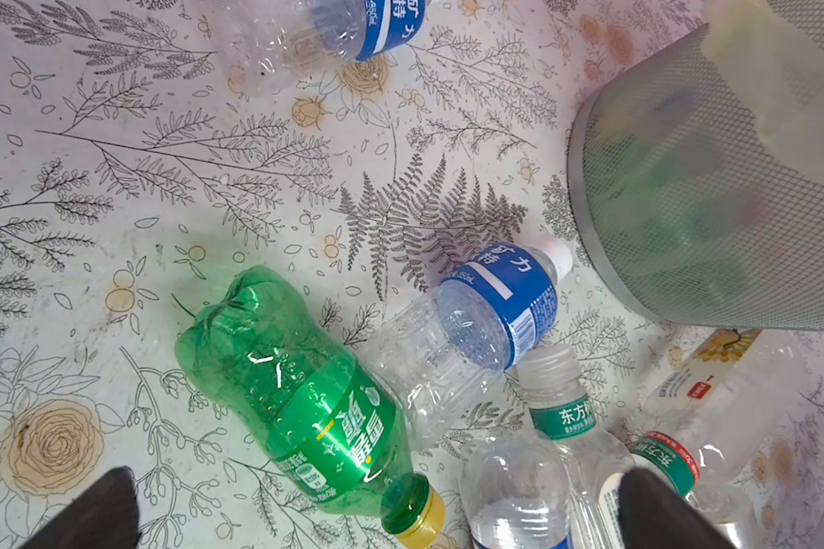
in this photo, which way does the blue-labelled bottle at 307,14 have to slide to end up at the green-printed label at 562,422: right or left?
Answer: right
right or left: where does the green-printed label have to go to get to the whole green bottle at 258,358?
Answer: left
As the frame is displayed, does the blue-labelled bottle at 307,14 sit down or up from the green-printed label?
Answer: up
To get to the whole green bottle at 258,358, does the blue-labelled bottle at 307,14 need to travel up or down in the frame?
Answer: down
